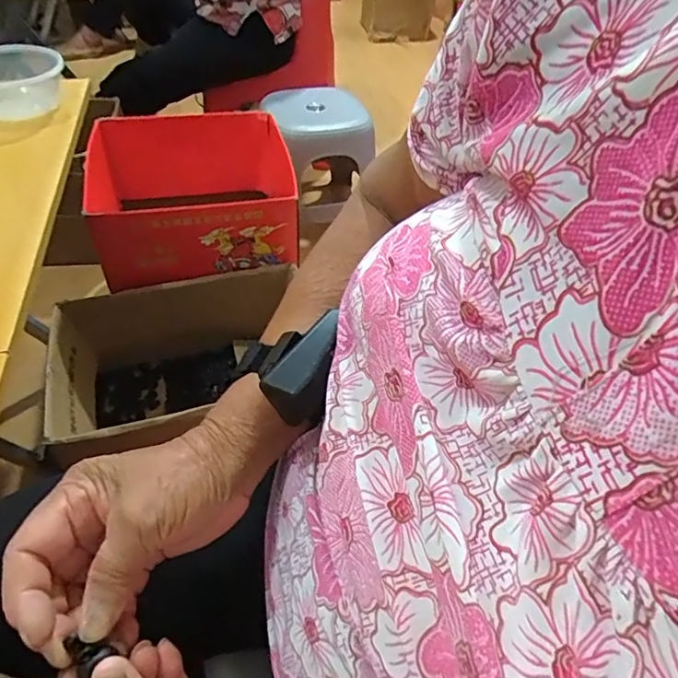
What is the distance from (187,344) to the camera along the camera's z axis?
1035 millimetres

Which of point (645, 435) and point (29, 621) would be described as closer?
point (645, 435)

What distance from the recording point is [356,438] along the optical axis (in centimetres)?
23.1

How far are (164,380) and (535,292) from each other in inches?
36.95

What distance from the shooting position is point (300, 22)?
4.531 feet

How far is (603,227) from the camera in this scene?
14.9 cm

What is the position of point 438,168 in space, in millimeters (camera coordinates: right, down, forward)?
(50, -85, 259)

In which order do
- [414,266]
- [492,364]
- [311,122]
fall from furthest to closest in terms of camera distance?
[311,122] → [414,266] → [492,364]

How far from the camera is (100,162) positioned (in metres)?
1.046

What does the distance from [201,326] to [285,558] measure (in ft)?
2.500

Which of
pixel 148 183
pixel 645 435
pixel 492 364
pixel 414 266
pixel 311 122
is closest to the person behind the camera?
pixel 645 435

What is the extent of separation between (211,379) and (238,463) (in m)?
0.786

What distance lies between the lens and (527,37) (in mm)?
182

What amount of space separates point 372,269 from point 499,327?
82 mm

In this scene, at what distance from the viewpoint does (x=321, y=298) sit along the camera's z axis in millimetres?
330

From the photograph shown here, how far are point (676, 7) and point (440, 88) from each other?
11.7cm

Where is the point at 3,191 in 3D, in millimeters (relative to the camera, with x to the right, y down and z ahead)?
(-470, -207, 731)

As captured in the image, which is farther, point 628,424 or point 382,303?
point 382,303

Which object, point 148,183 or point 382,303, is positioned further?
point 148,183

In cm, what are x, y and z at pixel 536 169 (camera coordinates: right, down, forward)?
(6.3, -5.4, 16.7)

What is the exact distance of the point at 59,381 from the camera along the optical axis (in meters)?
0.825

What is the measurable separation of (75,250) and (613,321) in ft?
4.186

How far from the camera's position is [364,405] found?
239 millimetres
